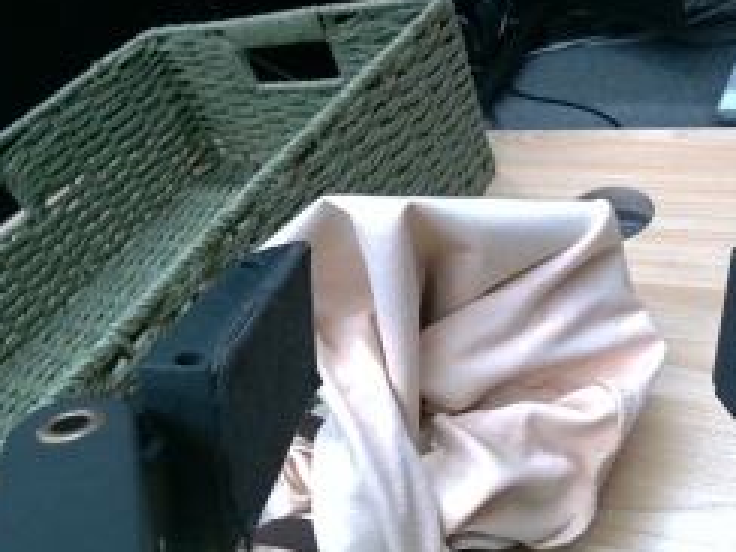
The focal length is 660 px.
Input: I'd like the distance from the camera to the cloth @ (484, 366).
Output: 22.3 cm
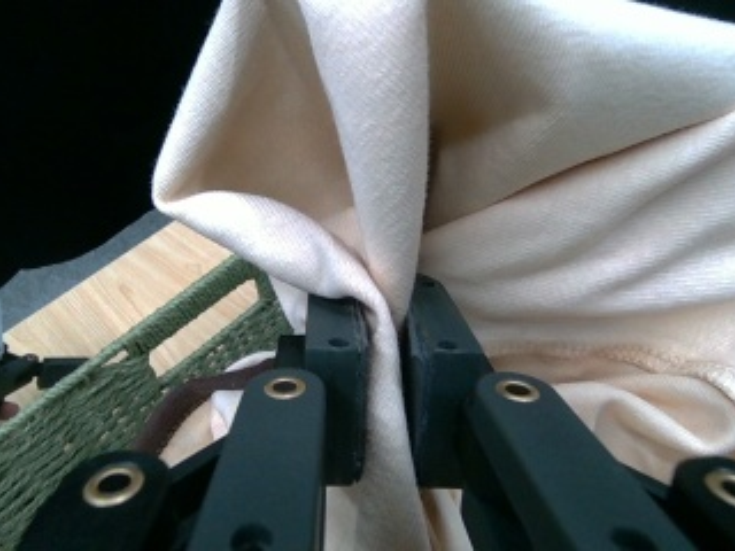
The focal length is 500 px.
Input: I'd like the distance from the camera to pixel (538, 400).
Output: 6.9 cm
